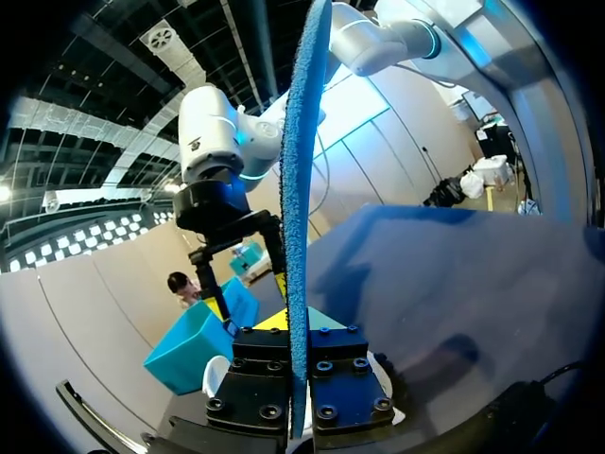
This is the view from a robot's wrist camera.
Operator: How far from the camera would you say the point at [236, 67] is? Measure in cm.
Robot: 406.6 cm.
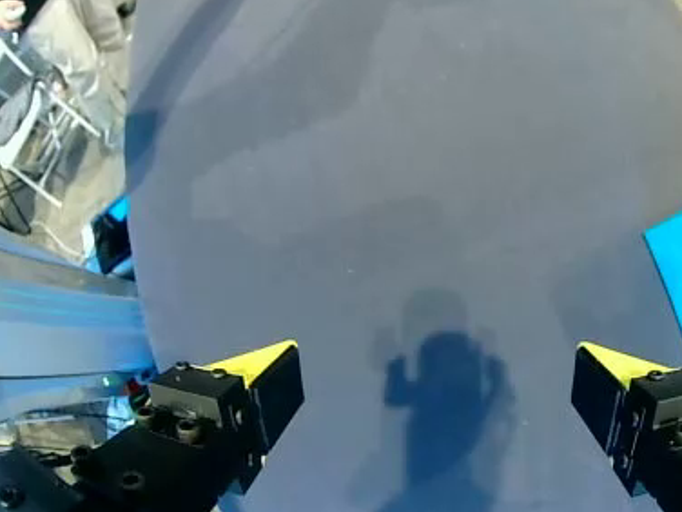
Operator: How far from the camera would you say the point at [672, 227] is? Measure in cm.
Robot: 28.7 cm.
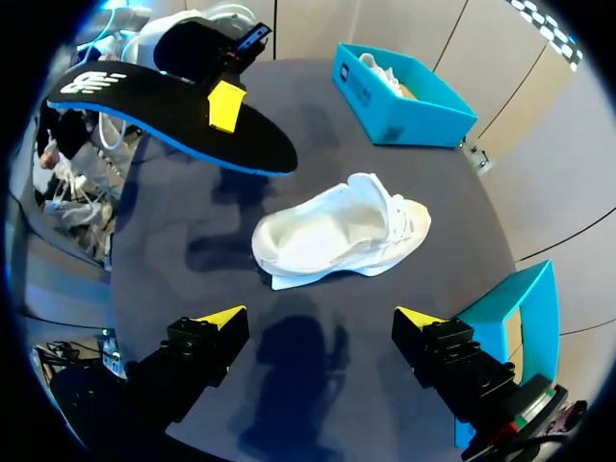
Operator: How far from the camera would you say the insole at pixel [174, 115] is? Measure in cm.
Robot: 8.6 cm.
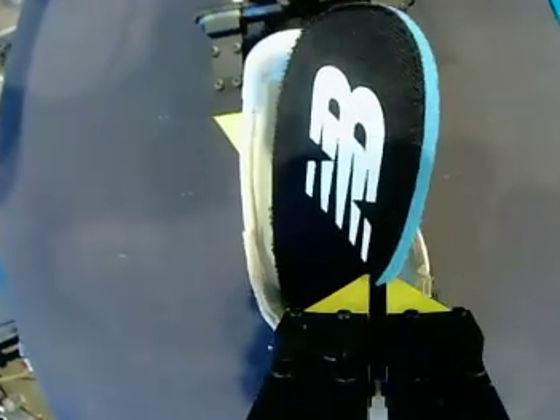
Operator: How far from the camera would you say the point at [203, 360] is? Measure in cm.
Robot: 25.4 cm.
